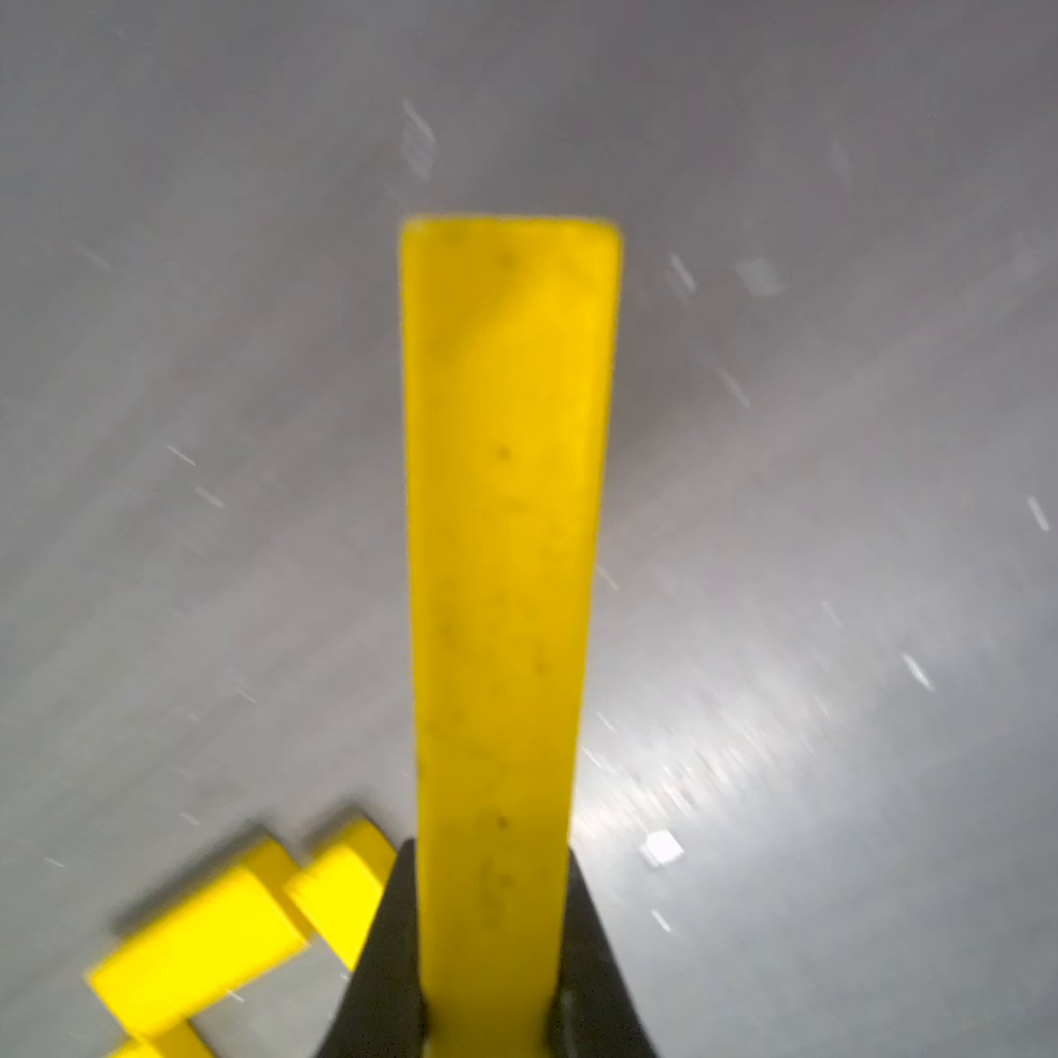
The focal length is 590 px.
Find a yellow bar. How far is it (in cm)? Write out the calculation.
Position in the image: (235, 927)
Endpoints: (178, 905), (237, 987)
Apparent size = sqrt((237 - 178)^2 + (987 - 905)^2) = 101 px
Physical size: about 3.2 cm
Distance = focal length * physical size / apparent size = 590 * 3.2 / 101 = 18.7 cm
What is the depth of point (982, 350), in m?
0.13
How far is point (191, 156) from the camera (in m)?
0.15
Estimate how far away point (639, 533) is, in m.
0.15
